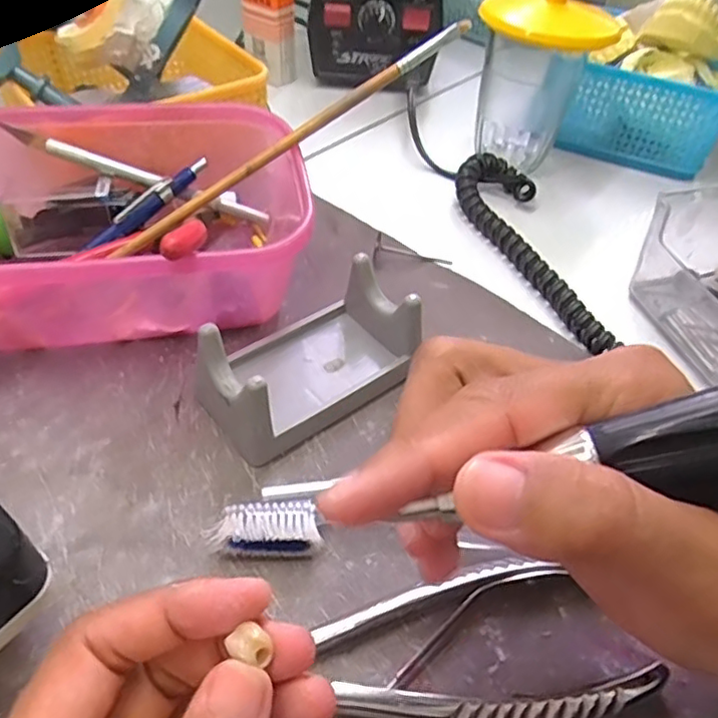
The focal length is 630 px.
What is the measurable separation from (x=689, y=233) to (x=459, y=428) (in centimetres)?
27.7

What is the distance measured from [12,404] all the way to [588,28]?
379 millimetres

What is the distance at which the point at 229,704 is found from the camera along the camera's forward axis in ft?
0.470

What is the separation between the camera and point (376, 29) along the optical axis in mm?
477

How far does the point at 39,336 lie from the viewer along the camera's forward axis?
0.285 metres

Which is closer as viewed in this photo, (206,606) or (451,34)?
(206,606)

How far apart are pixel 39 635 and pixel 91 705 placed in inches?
2.99

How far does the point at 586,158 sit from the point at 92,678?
44.2cm

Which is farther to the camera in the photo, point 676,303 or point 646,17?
point 646,17

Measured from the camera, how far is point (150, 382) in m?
0.285

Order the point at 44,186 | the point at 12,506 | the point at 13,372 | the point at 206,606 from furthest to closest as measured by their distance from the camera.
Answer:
1. the point at 44,186
2. the point at 13,372
3. the point at 12,506
4. the point at 206,606

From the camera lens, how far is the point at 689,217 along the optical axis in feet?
1.116

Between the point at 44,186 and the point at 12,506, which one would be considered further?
the point at 44,186

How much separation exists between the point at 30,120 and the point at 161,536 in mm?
216

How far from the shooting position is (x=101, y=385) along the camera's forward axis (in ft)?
0.927

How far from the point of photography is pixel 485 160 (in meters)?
0.416

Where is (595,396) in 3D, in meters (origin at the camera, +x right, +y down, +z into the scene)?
(0.055, 0.009, 0.147)

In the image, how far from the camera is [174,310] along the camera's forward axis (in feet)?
0.973

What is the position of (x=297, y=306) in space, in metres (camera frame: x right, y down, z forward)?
(-0.032, -0.028, 0.328)

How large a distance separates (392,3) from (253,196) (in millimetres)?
225

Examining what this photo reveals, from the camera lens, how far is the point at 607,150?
45.7cm

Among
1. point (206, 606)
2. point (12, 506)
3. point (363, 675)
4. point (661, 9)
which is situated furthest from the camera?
point (661, 9)

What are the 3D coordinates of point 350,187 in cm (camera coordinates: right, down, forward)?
(-0.7, -13.2, 48.0)
